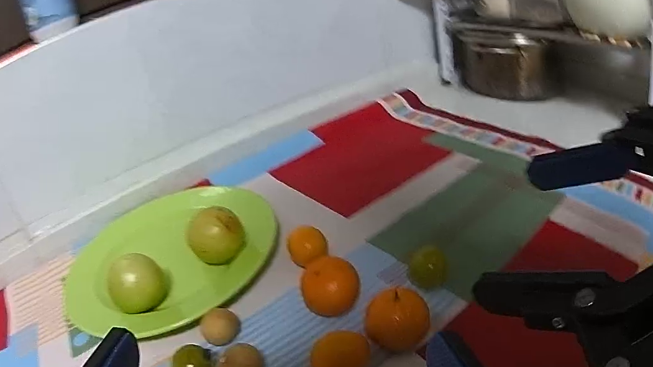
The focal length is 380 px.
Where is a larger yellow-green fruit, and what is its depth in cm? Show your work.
Position in the image: (216, 235)
Endpoints: (196, 215), (235, 254)
Apparent size = √((235 − 196)² + (254 − 215)²) = 55 px
Actual size ≈ 4.7 cm
Distance = focal length × actual size ÷ apparent size = 380 × 4.7 ÷ 55 = 32.5 cm
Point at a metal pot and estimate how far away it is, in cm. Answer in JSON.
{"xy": [502, 67], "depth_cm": 50.6}
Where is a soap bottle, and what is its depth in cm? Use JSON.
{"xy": [46, 2], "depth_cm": 31.0}
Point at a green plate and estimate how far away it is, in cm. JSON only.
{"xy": [154, 229], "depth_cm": 40.5}
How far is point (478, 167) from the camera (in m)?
0.383
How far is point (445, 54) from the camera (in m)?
0.604
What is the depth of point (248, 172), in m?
0.476
